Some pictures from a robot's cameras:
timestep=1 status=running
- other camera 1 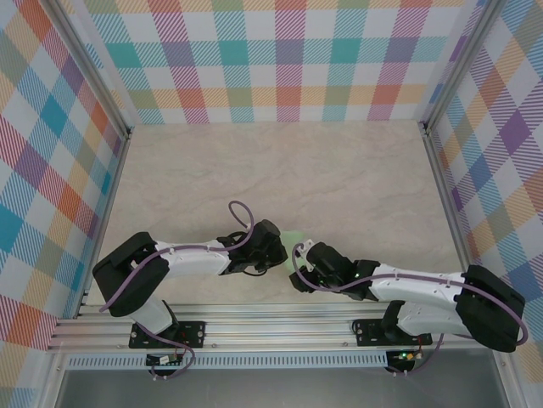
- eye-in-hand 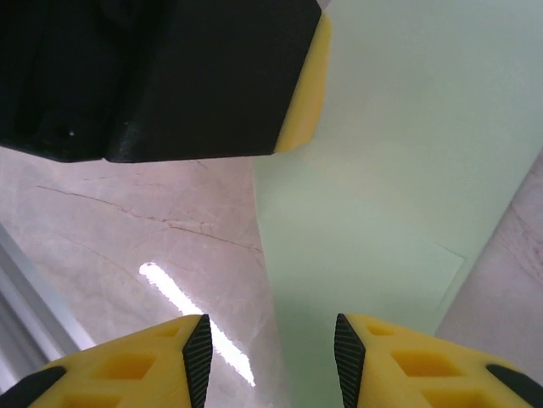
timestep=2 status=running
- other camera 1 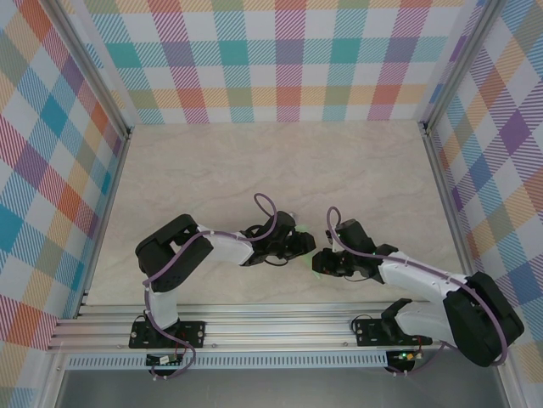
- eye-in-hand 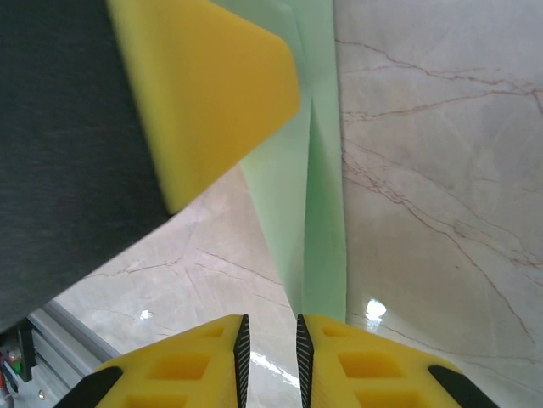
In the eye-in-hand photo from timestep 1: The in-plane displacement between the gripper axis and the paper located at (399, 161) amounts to fifty-one millimetres to the right and twenty-nine millimetres up.
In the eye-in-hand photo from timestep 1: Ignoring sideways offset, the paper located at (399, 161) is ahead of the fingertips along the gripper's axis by sixty millimetres.
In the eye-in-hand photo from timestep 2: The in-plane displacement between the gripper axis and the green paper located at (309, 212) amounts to twelve millimetres to the right and twenty-two millimetres up.
